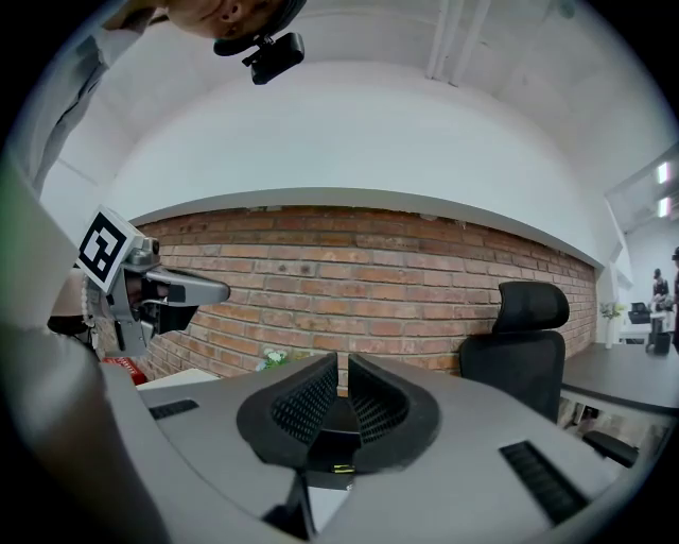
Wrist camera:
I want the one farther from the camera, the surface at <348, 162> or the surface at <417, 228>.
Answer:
surface at <417, 228>
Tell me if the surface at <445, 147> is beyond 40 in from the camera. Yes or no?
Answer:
No.
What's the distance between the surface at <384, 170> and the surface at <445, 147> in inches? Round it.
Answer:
13
